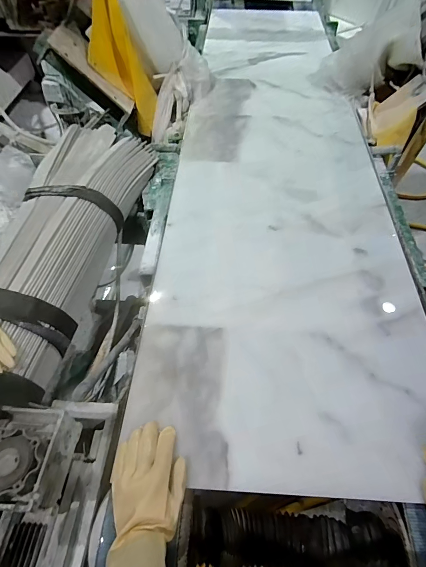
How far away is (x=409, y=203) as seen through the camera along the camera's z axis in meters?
2.04

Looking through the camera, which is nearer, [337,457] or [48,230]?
[337,457]

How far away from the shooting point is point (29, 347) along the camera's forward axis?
0.75 meters

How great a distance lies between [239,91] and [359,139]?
0.53 meters

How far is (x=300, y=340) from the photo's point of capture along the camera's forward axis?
2.078ft

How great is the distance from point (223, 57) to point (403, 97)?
0.80 meters

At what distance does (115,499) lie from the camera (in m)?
0.46

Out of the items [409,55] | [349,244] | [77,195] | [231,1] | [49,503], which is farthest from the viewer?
[231,1]

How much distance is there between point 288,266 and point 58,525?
67.1cm

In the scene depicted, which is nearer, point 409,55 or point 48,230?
point 48,230

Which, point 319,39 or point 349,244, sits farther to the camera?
point 319,39

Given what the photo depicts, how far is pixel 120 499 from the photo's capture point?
0.45 metres

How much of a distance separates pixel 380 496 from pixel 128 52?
4.724 feet

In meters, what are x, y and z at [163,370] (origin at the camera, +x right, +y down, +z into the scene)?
(-0.096, 0.172, 0.604)

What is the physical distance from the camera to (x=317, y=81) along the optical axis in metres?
1.39

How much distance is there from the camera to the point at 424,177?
2229mm

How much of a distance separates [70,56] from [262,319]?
106.4cm

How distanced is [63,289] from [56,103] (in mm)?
1499

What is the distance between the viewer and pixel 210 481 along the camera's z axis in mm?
485

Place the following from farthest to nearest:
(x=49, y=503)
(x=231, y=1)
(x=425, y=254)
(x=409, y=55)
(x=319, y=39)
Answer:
1. (x=231, y=1)
2. (x=425, y=254)
3. (x=319, y=39)
4. (x=409, y=55)
5. (x=49, y=503)

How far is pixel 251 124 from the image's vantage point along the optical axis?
3.918ft

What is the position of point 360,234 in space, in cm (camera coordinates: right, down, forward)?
(38.9, -12.4, 85.3)

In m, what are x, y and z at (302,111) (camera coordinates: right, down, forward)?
(0.331, -0.623, 1.238)
